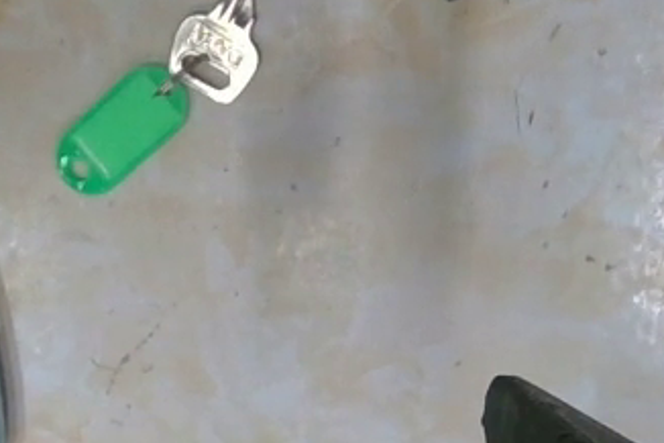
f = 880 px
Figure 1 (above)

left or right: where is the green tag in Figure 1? Left.
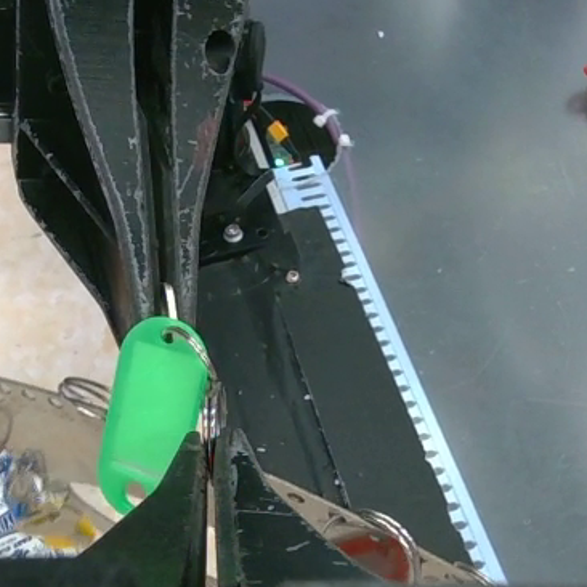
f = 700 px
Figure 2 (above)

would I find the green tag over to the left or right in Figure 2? Left.
